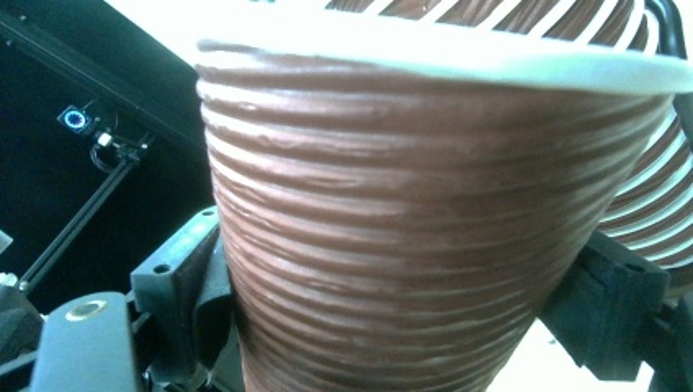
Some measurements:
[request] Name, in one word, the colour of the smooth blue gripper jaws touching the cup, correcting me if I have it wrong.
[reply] Black
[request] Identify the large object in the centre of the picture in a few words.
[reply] A ribbed brown cup
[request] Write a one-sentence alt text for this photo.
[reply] A ribbed brown cup with a pale rim sits between the dark jaws of a gripper.
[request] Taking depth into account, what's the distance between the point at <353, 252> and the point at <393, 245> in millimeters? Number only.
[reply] 6
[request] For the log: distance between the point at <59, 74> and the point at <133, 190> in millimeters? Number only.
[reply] 440
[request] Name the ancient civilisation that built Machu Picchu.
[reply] The Inca
